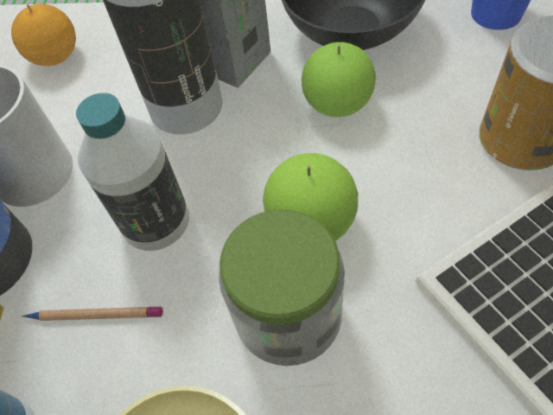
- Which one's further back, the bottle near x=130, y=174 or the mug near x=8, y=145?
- The mug.
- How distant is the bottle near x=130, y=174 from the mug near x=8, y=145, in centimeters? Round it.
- 13 centimeters.
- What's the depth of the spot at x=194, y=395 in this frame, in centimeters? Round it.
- 37 centimeters.
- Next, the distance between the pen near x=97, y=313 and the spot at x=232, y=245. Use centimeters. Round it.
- 15 centimeters.
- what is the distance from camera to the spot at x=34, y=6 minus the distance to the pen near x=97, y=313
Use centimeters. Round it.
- 14 centimeters.
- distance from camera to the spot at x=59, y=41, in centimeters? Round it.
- 57 centimeters.
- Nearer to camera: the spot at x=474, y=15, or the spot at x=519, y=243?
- The spot at x=519, y=243.
